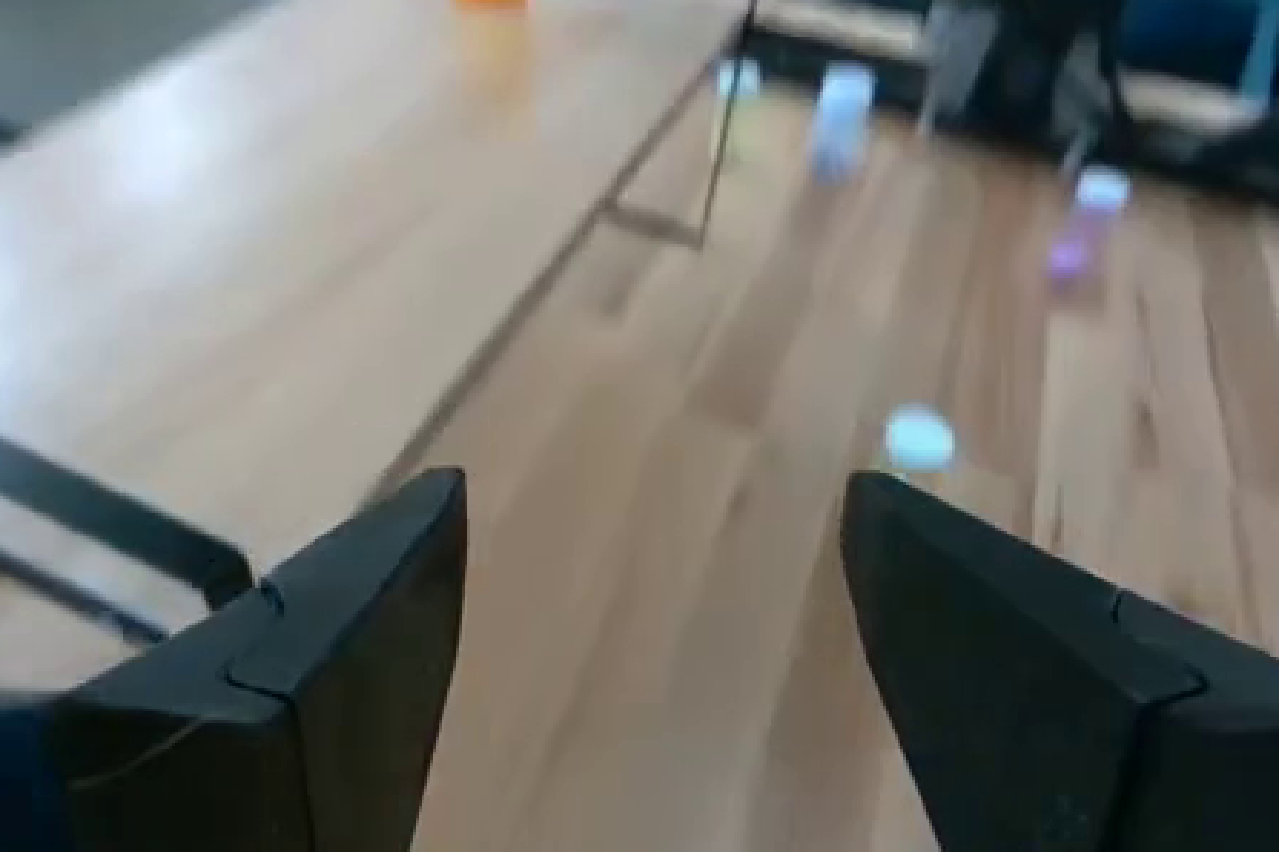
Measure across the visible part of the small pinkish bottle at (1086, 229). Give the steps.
True size ≈ 7.1 cm
Opposite edges: (1066, 282), (1110, 170)
Size in the image = √((1110 − 1066)² + (282 − 170)²) = 120 px
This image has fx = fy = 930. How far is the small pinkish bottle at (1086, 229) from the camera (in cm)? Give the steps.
Distance = focal length × true size / size in the image = 930 × 7.1 / 120 = 55.0 cm
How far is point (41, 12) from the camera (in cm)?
251.7
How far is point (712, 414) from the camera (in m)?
0.463
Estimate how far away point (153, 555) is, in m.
0.174
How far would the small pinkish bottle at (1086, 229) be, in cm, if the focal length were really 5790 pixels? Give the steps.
Distance = focal length × true size / size in the image = 5790 × 7.1 / 120 = 342.6 cm
